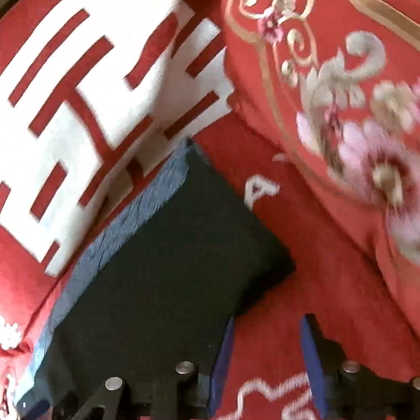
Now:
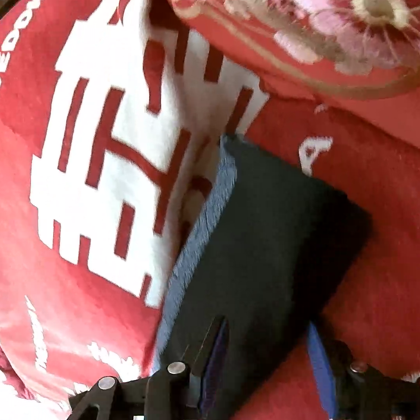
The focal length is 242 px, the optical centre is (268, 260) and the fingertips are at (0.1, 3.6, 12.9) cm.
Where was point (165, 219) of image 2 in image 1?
[94, 193]
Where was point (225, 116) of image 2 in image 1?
[182, 111]
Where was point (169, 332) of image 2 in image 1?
[70, 307]
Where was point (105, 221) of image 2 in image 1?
[31, 175]
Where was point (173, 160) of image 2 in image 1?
[125, 140]
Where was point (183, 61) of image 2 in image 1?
[180, 44]
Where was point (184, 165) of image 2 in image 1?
[132, 148]
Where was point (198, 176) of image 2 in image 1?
[134, 159]
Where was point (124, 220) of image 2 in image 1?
[52, 180]
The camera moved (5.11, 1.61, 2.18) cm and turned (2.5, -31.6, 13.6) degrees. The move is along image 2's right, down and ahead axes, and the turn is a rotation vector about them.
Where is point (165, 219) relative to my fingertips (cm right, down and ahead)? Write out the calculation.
In image 1: (94, 193)
Lens distortion: too large to triangulate
Depth ≈ 24.4 cm
Right of the camera ≈ -11.2 cm
Down from the camera ≈ -4.5 cm
Offset = (right, down, depth) - fingertips = (-11.2, -4.5, 24.4) - (0.1, 3.6, 12.9) = (-11.3, -8.1, 11.5) cm
Between the fingers? no
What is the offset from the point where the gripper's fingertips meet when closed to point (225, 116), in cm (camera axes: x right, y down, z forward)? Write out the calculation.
In image 1: (182, 111)
Lens distortion: too large to triangulate
Depth ≈ 23.8 cm
Right of the camera ≈ -4.9 cm
Down from the camera ≈ -16.5 cm
Offset = (right, down, depth) - fingertips = (-4.9, -16.5, 23.8) - (0.1, 3.6, 12.9) = (-5.0, -20.1, 10.9) cm
Between the fingers? no
